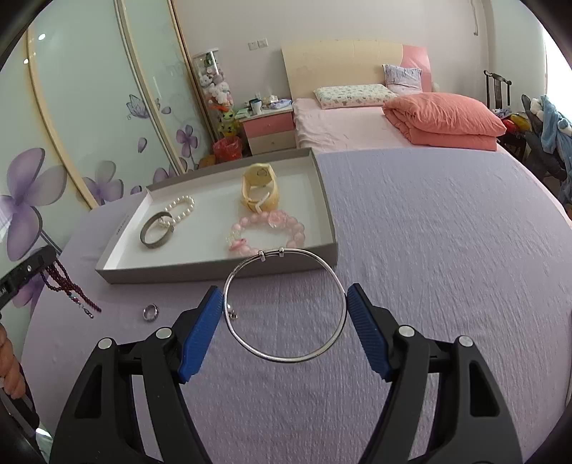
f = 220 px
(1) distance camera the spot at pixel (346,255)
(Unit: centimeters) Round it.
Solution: Looks like 22 centimeters.
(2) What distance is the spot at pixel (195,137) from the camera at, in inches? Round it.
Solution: Its depth is about 68 inches.
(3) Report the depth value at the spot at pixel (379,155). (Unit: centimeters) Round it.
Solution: Somewhere near 35 centimeters.
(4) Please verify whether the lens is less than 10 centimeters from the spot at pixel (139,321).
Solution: No.
